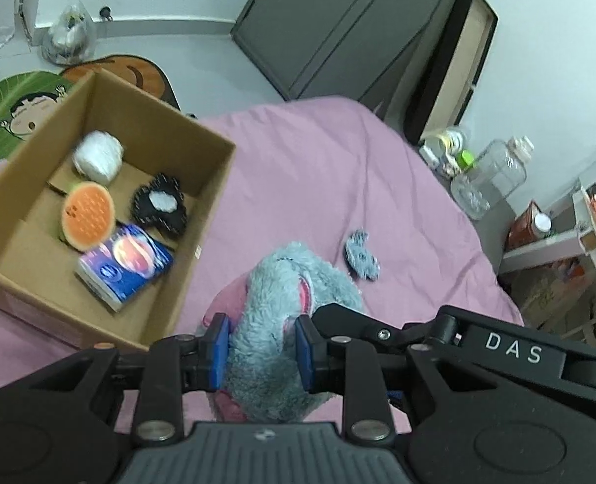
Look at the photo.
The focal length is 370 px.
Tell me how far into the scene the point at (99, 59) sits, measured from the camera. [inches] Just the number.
38.4
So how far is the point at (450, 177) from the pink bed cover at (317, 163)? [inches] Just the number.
17.5
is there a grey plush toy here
yes
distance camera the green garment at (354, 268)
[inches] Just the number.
not in view
